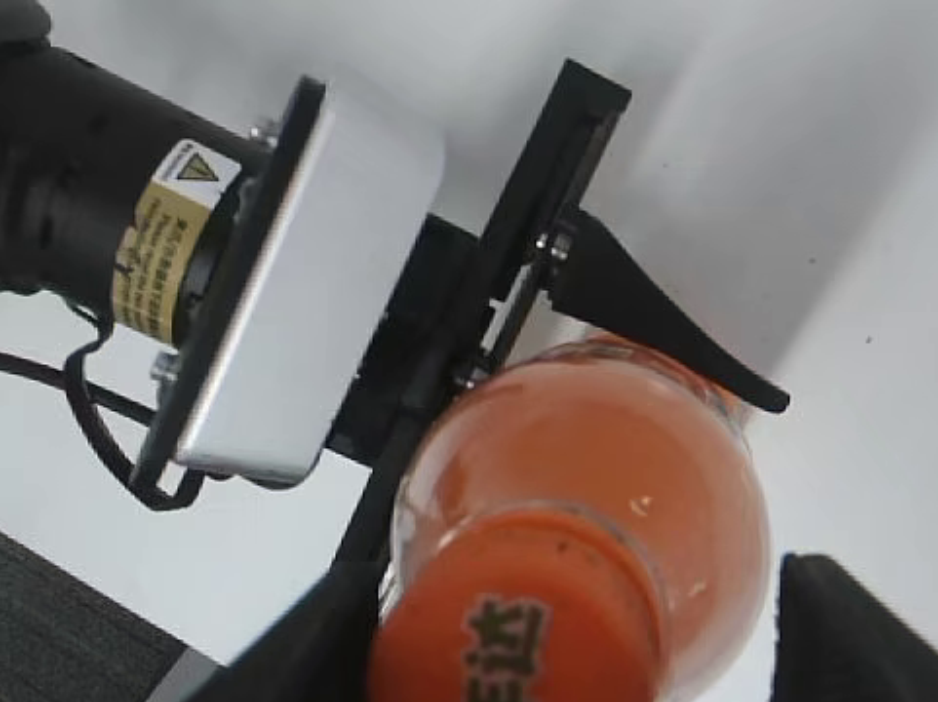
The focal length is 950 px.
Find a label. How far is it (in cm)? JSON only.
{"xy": [180, 199], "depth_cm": 22.5}
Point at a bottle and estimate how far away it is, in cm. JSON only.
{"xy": [578, 535], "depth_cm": 10.4}
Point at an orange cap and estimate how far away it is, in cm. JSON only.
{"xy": [517, 662], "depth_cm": 9.7}
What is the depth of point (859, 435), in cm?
32.4
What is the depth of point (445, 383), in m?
0.229
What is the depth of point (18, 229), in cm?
22.5
